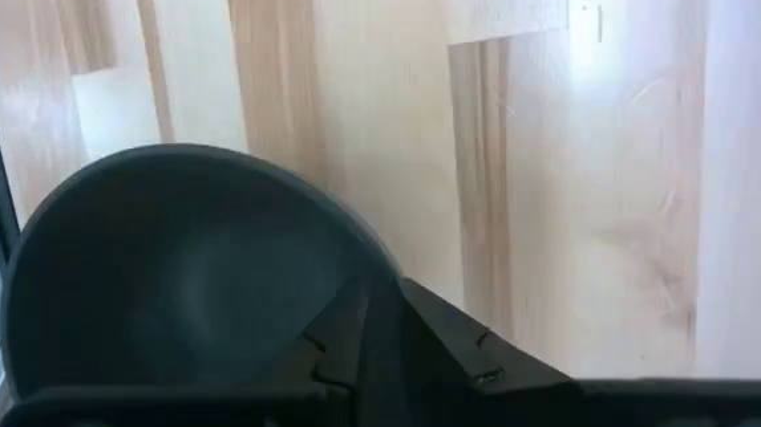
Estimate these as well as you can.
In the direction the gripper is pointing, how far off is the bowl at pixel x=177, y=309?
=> 58 mm.
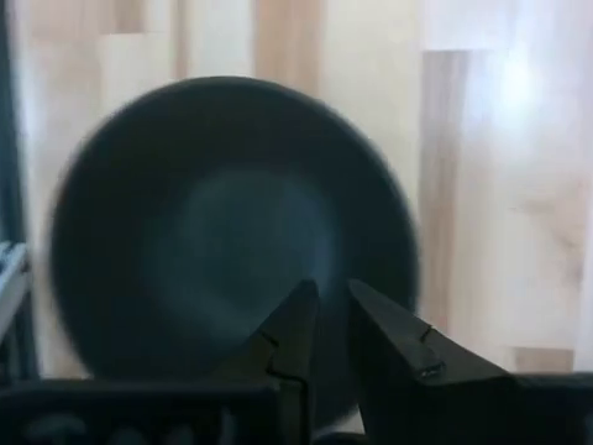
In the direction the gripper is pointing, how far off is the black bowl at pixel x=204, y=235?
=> 86 mm.
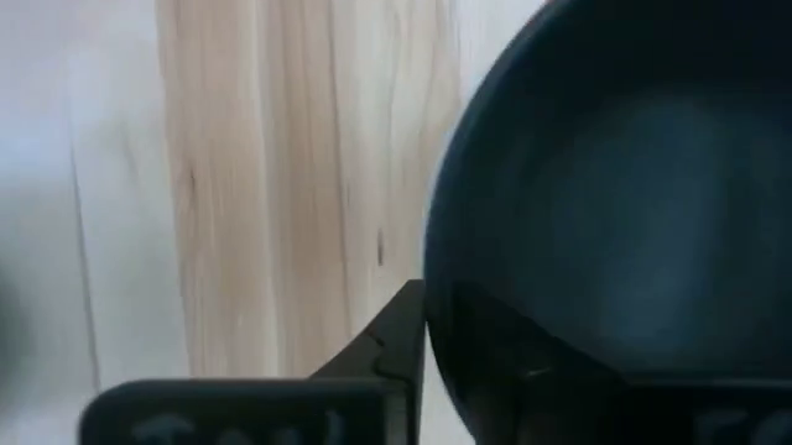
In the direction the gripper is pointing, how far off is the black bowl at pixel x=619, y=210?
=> 17 mm.
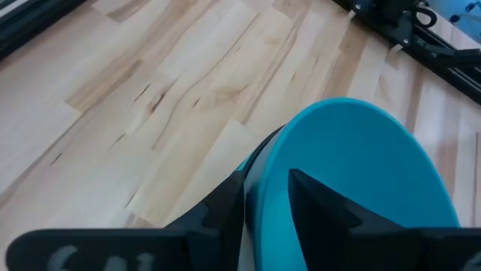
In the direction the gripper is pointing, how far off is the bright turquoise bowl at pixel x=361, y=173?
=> 59 mm.
